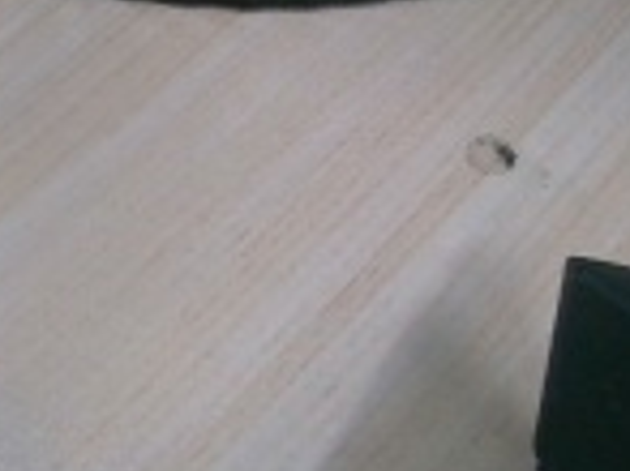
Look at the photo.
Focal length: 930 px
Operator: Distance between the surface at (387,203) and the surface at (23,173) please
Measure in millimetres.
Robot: My estimate is 47 millimetres.
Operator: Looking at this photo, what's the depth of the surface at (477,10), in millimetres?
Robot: About 145 millimetres.
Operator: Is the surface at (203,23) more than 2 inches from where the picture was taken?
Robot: Yep.
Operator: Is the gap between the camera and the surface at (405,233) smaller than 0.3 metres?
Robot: Yep.
